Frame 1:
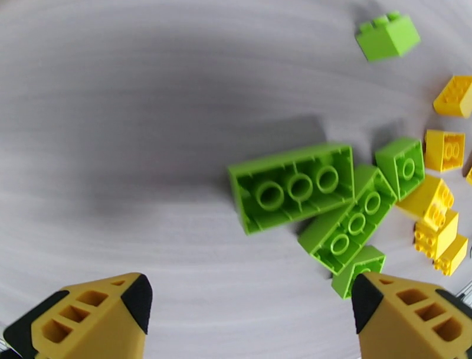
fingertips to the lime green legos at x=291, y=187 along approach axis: 5 centimetres
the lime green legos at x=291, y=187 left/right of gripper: Right
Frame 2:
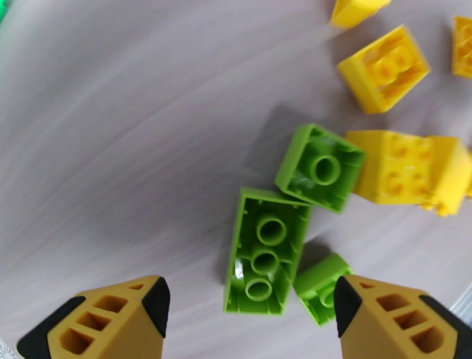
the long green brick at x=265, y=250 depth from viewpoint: 11 centimetres
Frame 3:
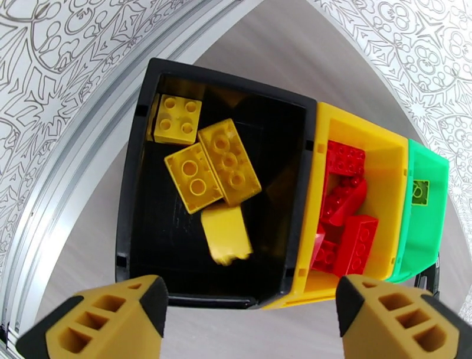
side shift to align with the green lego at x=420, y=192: 23 centimetres right
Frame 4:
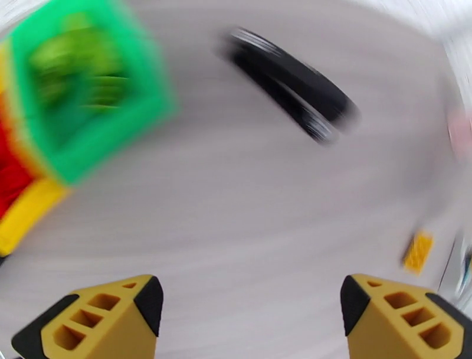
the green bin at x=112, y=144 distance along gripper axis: 13 centimetres
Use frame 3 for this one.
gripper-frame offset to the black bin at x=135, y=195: 6 centimetres left; 1 centimetre up; 6 centimetres forward
